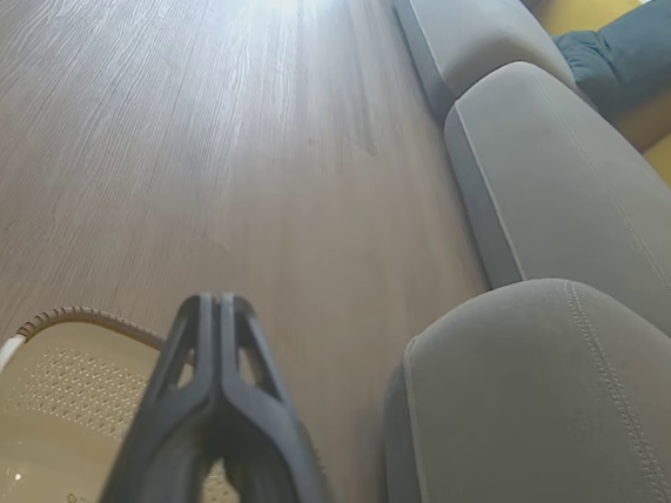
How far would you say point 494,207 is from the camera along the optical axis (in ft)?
4.804

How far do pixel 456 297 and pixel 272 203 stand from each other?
493 mm

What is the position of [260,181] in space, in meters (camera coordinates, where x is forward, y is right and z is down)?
(1.026, -0.135, -0.125)

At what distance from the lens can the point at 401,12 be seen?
7.871ft

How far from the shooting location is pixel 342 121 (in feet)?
4.682

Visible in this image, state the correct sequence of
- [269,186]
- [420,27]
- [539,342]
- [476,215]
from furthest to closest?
1. [420,27]
2. [476,215]
3. [269,186]
4. [539,342]

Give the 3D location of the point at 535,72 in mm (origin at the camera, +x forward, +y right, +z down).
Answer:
(1643, 526, -481)

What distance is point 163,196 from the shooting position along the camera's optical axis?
816 millimetres

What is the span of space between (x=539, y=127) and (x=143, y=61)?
0.966 metres

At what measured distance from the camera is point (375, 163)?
1406mm

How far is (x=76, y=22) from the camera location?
0.926 metres

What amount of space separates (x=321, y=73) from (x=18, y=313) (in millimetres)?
1145

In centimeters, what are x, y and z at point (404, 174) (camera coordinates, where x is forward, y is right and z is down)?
(149.1, 16.7, -19.2)

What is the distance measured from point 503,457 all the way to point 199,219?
504 millimetres

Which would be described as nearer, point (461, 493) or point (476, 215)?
point (461, 493)

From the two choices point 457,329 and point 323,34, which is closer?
point 457,329

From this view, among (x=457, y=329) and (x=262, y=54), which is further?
(x=262, y=54)

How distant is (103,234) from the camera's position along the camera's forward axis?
0.697 m

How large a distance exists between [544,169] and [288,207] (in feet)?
2.212

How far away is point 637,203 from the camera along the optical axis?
1270 millimetres

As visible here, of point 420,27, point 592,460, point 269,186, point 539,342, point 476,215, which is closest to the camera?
point 592,460

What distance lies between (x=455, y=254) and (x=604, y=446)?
863 mm

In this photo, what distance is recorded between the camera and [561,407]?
606 mm
